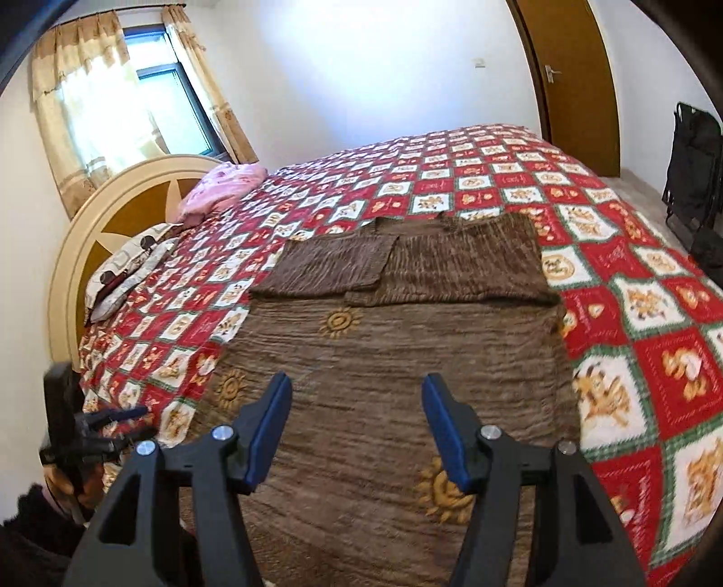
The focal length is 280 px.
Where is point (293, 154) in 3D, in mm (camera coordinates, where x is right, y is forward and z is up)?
(-553, 2215, 1415)

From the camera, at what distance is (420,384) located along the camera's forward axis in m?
0.235

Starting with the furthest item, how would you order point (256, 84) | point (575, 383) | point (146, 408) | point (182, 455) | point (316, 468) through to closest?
1. point (256, 84)
2. point (146, 408)
3. point (316, 468)
4. point (575, 383)
5. point (182, 455)

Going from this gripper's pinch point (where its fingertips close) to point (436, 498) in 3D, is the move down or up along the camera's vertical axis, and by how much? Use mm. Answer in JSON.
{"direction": "down", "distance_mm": 98}

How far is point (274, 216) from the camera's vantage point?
2.603ft

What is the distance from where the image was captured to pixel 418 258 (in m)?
0.371

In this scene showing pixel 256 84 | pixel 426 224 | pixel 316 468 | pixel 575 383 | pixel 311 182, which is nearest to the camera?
pixel 575 383

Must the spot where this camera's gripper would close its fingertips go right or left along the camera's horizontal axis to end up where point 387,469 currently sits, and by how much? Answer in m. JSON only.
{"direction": "right", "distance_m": 0.025}

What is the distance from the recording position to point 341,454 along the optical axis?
0.212m

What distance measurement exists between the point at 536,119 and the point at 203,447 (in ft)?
8.724

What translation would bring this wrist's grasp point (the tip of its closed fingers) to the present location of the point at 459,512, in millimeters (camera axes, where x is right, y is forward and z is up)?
(71, 12, -102)

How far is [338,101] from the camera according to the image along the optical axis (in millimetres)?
1838

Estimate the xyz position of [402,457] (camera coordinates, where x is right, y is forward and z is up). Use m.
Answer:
(0.038, 0.191, -0.116)

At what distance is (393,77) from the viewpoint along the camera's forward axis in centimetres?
161.5

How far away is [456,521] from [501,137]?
1064mm

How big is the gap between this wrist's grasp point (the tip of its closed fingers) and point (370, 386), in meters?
0.131

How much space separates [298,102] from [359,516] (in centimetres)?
262.8

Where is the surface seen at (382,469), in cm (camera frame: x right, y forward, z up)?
(2.2, 19.0, -12.5)

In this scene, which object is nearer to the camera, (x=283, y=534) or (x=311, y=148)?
(x=283, y=534)

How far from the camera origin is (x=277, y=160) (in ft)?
7.429

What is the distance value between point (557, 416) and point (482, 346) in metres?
0.101

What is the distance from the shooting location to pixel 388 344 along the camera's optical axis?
0.932 ft

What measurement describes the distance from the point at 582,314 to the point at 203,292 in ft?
2.193

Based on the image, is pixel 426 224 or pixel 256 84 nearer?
pixel 426 224

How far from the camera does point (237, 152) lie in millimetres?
1752

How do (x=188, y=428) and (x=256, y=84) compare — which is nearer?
(x=188, y=428)

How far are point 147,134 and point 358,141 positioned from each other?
1672 mm
